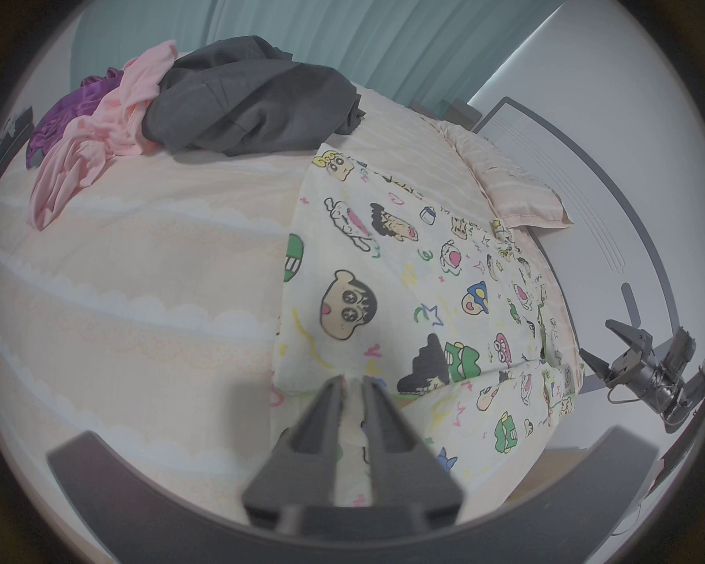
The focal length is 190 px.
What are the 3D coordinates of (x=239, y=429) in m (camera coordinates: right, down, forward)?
(-0.059, 0.077, 0.075)

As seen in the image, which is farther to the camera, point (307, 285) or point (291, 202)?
point (291, 202)

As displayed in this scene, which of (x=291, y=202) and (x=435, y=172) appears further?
(x=435, y=172)

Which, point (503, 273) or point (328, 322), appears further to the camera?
point (503, 273)

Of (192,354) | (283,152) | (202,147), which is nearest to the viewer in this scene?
(192,354)

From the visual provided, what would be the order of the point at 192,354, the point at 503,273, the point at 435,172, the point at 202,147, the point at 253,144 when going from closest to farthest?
1. the point at 192,354
2. the point at 202,147
3. the point at 253,144
4. the point at 503,273
5. the point at 435,172

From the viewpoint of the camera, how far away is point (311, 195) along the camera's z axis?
0.157 metres

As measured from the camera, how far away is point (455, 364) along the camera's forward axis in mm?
145

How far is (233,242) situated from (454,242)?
0.252 meters

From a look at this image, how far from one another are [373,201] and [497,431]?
0.908 ft

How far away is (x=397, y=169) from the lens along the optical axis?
27.0 cm

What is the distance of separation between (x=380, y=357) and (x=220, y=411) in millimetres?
98

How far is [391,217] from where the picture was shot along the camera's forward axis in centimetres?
19.9

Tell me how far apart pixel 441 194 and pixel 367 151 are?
0.494ft

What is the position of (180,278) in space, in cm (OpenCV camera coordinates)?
(-10.6, -0.2, 9.3)

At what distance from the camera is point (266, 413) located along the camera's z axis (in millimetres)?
85

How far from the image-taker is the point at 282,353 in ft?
0.332

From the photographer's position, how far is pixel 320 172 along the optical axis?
17.4 centimetres

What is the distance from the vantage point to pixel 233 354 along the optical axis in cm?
9.1

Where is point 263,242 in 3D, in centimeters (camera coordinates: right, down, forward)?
(-6.3, -2.8, 12.7)

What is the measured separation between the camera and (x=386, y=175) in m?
0.227

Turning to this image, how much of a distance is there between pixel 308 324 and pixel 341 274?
4.4 centimetres

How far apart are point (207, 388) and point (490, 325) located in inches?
10.58
